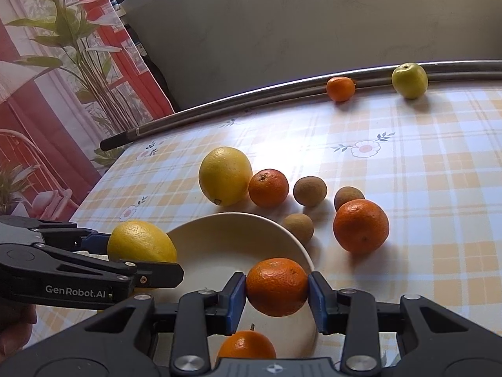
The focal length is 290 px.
What's the z-distance of the orange seen at <277, 281> from the camera (cm)? Answer in a sentence.
Answer:
It's roughly 12.5 centimeters from the lens.
What does the yellow fruit seen at <225, 171> measure across (cm)? Tell me briefly.
Answer:
Approximately 5.1 centimeters.
What is the distance between the camera and the green apple seen at <408, 77> (cm)? Tell me briefly.
Answer:
Somewhere near 30.4 centimeters.
